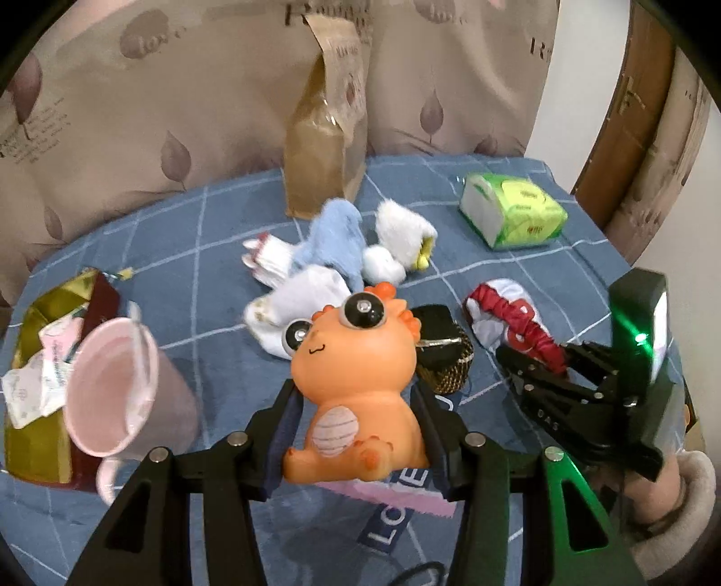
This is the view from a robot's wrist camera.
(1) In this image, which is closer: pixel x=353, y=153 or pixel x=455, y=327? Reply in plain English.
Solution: Pretty sure it's pixel x=455, y=327.
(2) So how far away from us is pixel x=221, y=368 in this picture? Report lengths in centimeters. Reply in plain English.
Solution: About 21.0 cm from the camera.
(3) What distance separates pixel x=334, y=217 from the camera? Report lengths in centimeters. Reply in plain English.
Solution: Approximately 23.2 cm.
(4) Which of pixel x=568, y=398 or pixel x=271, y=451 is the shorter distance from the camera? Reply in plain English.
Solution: The nearer one is pixel x=271, y=451.
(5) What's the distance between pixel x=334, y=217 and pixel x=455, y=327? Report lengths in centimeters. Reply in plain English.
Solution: About 14.2 cm apart.
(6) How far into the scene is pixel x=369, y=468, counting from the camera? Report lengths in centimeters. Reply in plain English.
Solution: Estimated at 7.3 cm.
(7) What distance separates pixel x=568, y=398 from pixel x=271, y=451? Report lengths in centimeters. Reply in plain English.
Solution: Close to 19.2 cm.
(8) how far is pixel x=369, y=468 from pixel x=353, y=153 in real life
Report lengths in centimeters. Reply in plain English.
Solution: approx 32.0 cm
